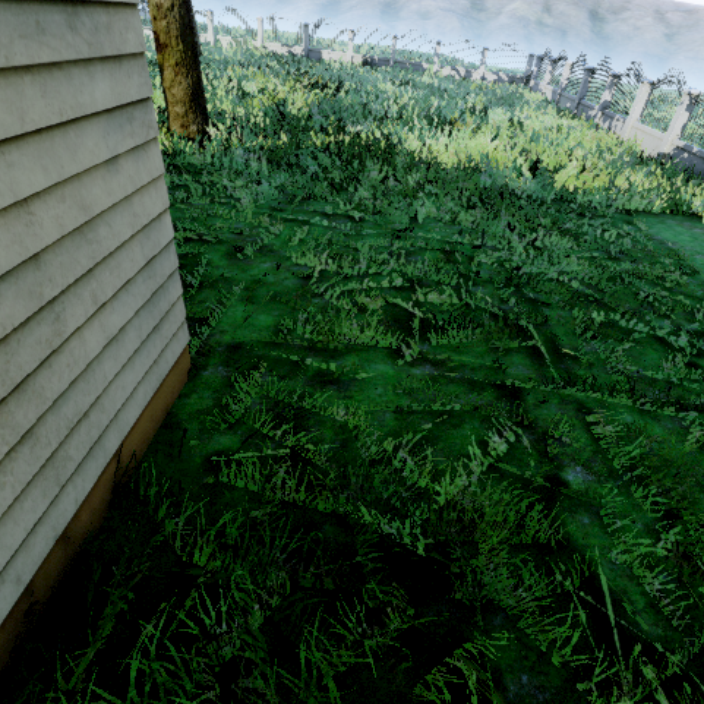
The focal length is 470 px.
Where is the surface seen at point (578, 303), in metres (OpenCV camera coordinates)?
(3.28, -0.69, 6.62)

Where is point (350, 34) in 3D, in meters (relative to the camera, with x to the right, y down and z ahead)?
(-0.04, -21.44, 32.32)

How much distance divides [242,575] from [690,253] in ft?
32.3

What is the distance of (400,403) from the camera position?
4528mm

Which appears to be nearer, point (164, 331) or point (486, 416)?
point (164, 331)

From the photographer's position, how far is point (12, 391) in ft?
7.55

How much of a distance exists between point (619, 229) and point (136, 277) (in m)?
9.70

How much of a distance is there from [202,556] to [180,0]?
1118 centimetres

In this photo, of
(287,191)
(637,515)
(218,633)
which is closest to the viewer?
(218,633)

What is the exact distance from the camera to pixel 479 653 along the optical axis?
2.71 meters

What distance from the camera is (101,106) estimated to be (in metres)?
2.75

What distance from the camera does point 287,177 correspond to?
10.4 meters

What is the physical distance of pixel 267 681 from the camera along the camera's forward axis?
2542mm

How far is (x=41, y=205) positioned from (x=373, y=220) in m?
6.83

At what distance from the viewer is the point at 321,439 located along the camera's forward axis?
13.3 ft

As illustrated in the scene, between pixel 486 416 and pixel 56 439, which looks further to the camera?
pixel 486 416

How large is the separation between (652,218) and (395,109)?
34.7 ft

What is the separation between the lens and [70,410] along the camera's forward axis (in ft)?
9.04

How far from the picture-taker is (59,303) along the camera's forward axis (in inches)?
101

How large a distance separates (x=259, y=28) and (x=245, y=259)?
33.3 metres

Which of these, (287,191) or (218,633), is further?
(287,191)

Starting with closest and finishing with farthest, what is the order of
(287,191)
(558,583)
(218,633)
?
(218,633) → (558,583) → (287,191)

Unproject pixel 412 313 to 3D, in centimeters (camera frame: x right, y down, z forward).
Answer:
(78, -48, 598)
